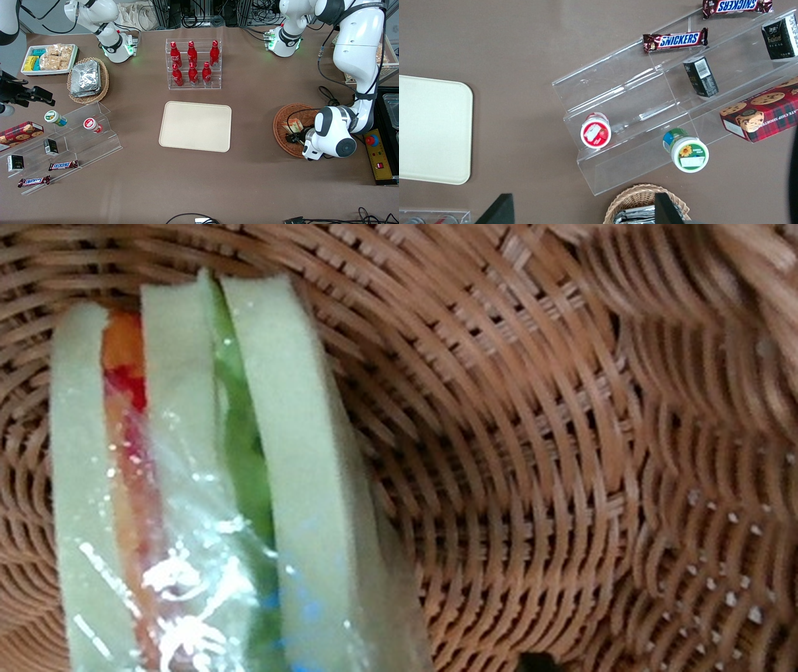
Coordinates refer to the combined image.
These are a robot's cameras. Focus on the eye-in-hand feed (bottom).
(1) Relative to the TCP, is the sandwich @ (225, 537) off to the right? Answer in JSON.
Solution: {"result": false}
